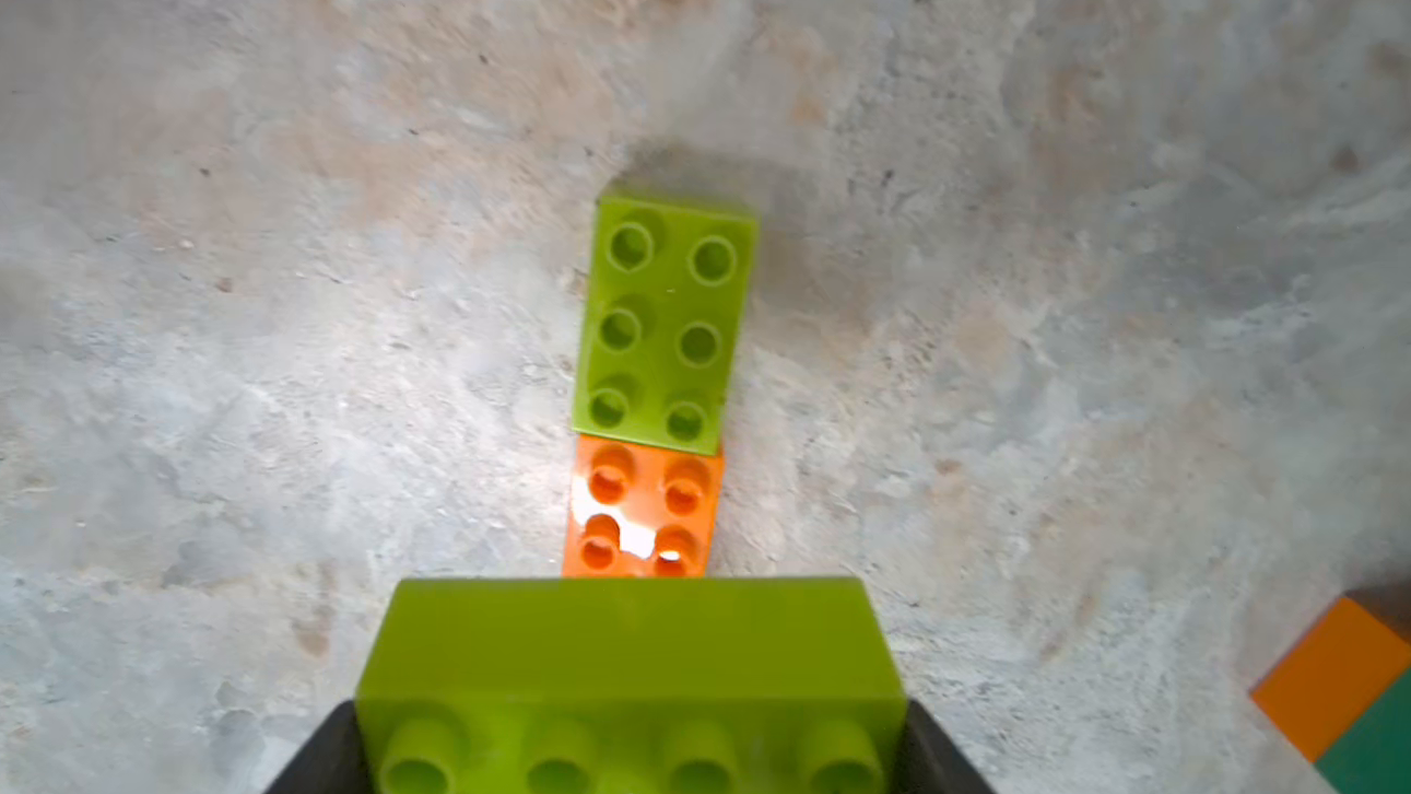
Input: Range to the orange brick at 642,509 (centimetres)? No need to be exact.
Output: 16
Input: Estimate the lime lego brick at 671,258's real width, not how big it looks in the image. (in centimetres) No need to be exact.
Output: 3
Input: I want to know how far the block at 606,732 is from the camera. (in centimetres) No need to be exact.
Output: 9
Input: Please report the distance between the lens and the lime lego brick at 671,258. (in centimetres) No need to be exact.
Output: 15
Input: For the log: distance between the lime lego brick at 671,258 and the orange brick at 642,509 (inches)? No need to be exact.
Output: 2
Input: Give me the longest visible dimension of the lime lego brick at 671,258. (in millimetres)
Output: 49
